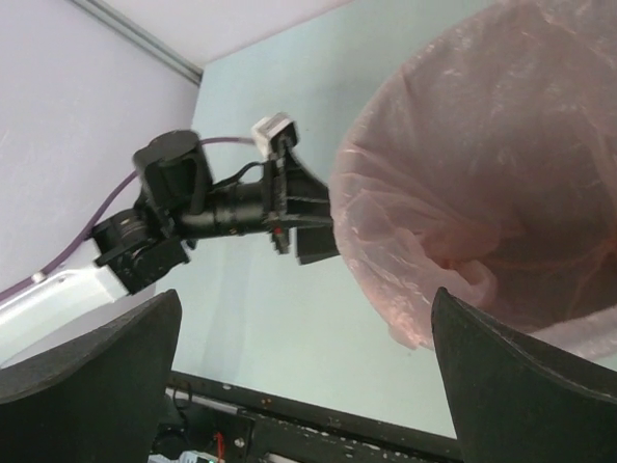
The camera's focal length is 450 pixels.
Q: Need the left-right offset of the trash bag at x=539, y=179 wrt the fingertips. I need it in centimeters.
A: 21.9 to the right
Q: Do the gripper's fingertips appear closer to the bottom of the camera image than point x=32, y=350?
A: no
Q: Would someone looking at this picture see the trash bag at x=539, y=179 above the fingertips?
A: yes
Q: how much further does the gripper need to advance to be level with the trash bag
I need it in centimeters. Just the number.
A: 23.4
